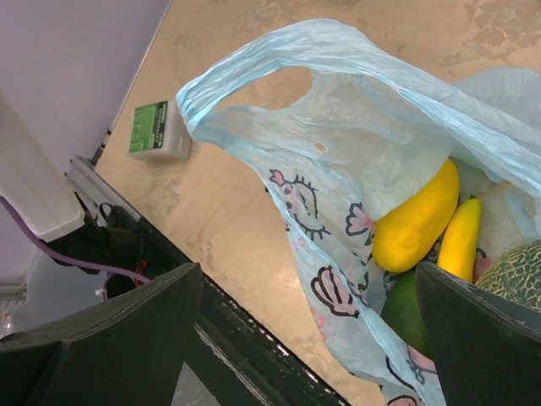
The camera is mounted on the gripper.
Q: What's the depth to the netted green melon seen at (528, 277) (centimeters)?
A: The depth is 21.4 cm.
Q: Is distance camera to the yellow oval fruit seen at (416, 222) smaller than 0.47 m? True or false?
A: True.
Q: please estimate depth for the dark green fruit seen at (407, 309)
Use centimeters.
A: It's 31.0 cm away.
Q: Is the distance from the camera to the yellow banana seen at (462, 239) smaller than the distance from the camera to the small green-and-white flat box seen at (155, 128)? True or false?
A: True.
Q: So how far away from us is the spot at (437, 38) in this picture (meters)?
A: Maybe 0.384 m.
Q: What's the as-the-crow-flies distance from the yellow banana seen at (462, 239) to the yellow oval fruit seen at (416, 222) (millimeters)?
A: approx 44 mm
